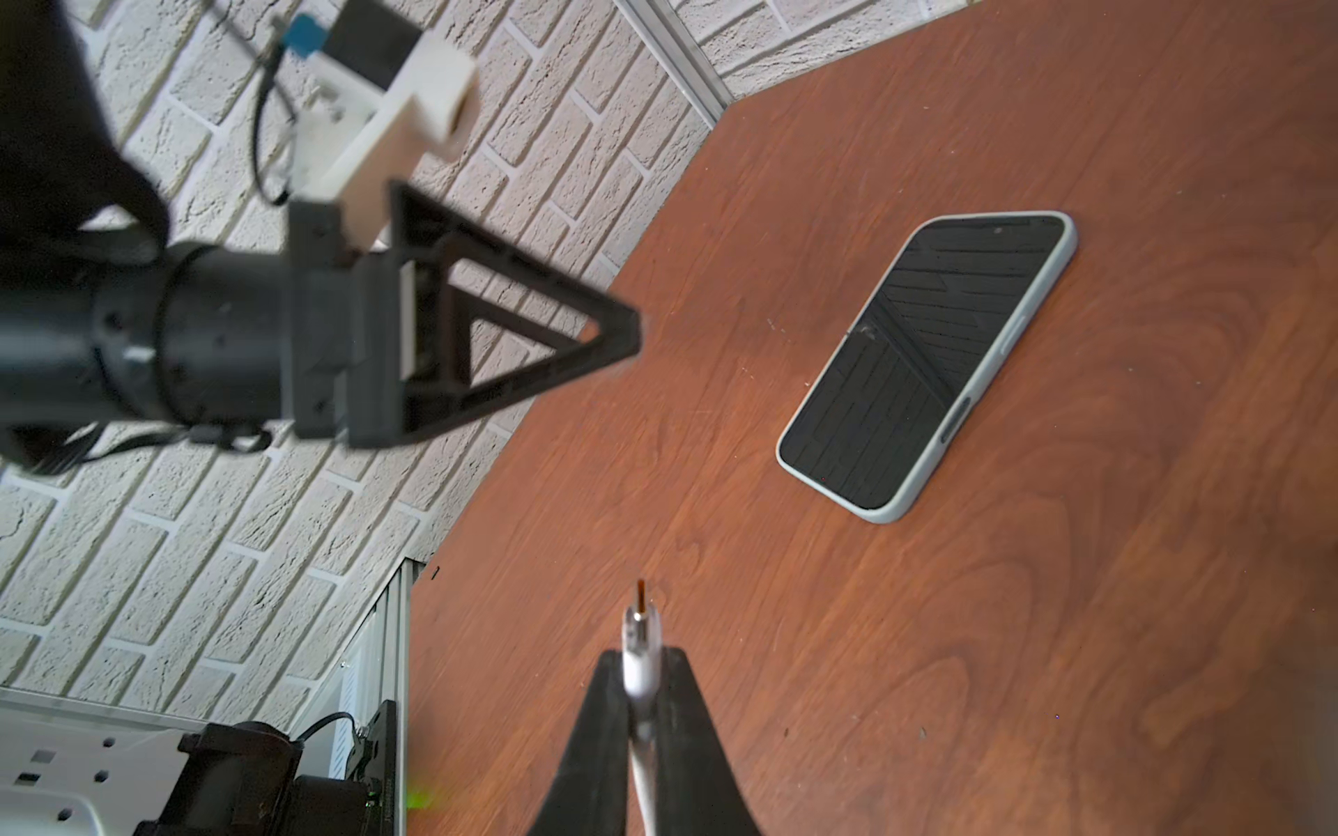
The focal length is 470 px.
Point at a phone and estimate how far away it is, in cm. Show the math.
Location: (969, 280)
Opposite edges: (828, 496), (1011, 213)
Size in the image = √((1011 - 828)² + (496 - 213)²) = 337 px
True size ≈ 15.3 cm
Distance = focal length · true size / size in the image = 470 · 15.3 / 337 = 21.3 cm
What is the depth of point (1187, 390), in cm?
15.3
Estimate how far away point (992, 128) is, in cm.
27.0
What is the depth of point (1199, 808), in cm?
11.5
